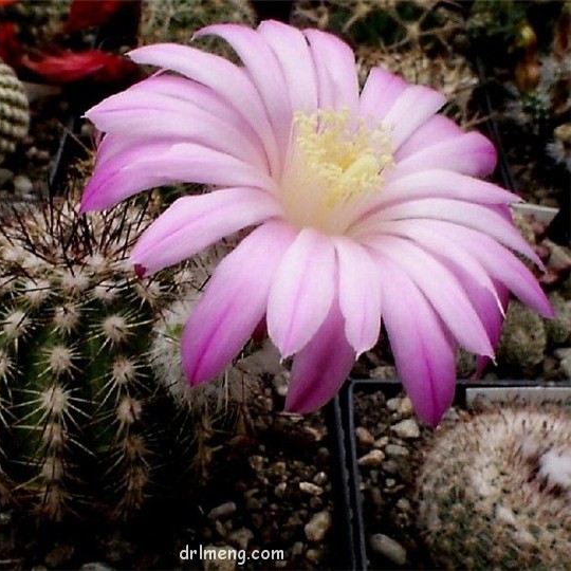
<question>When you look at this picture and think about how far things are from the camera, which would you say is nearer, the flower center seen at <332, 167> or the red flower seen at <81, 67>? Format: JSON</question>
<answer>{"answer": "flower center"}</answer>
<question>When you look at this picture and think about how far things are from the camera, which would you say is nearer, the surface at <526, 329> or the flower petal seen at <167, 172>? Format: JSON</question>
<answer>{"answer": "flower petal seen at <167, 172>"}</answer>
<question>Is the gap between the camera and the cactus crown seen at <60, 366> smaller than 10 centimetres? Format: JSON</question>
<answer>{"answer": false}</answer>
<question>Need depth of the surface at <557, 70> from the camera. [cm] Round it. Format: JSON</question>
<answer>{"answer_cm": 41}</answer>
<question>Report the depth value at the pink flower seen at <316, 212>. [cm] Round it. Format: JSON</question>
<answer>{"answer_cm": 25}</answer>
